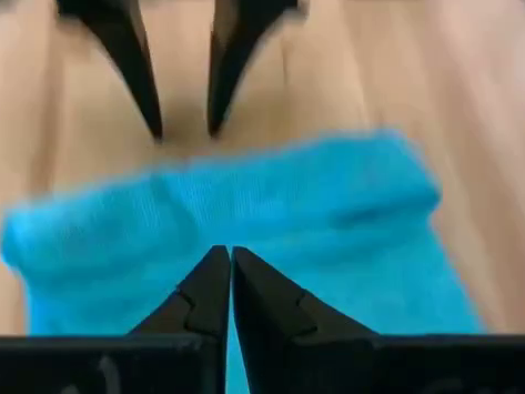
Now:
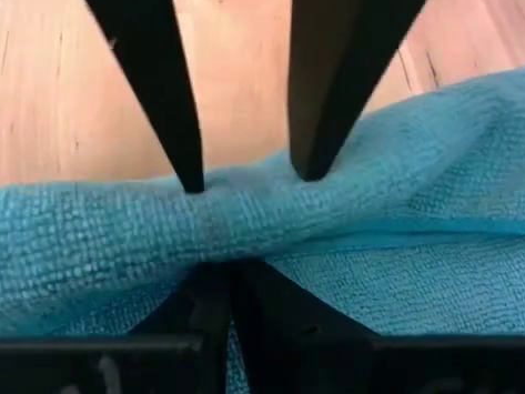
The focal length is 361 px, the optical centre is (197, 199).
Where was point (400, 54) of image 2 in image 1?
[361, 105]
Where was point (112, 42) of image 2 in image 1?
moved
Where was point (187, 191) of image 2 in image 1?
moved
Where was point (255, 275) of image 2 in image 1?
on the gripper
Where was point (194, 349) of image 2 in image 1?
on the gripper
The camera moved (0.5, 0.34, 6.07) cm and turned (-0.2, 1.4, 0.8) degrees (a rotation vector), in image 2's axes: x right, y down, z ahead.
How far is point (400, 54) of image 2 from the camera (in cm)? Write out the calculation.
Match in image 1: (361, 105)
Lens distortion: small
Without the rotation = (361, 105) rotated by (0.2, -1.4, -0.8) degrees = (349, 102)
Parallax in x = 349 − 400 = -51 px
Pixels from centre = 349 − 197 = 152 px
Depth = (focal length × move right − pixels from centre × move ahead) ÷ parallax = (361 × 0.5 − 152 × 6.07) ÷ (-51) = (180.5 − 922.64) ÷ (-51) = -742.14 ÷ (-51) = 14.6 cm
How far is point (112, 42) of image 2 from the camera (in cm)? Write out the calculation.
Match in image 1: it moved, so can't triangulate
Estimated depth ≈ 5.9 cm
